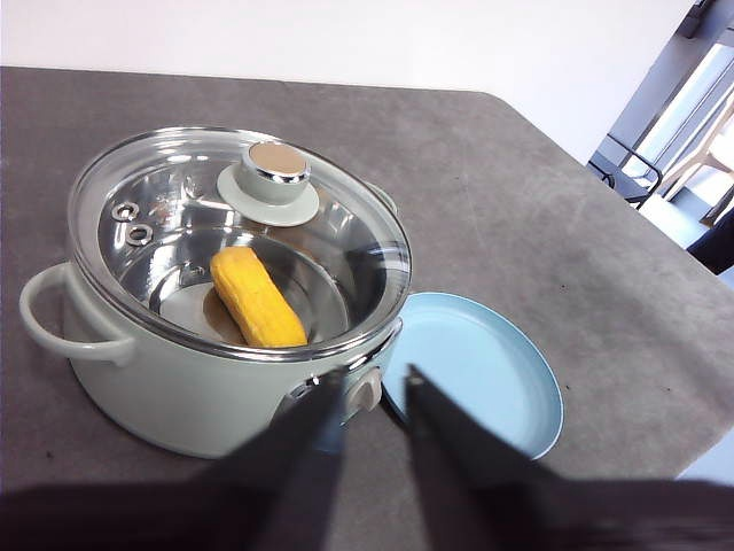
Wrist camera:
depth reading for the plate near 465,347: 552 mm
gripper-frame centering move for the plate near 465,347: right: 95 mm, down: 192 mm
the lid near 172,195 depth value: 393 mm
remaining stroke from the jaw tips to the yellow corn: 252 mm
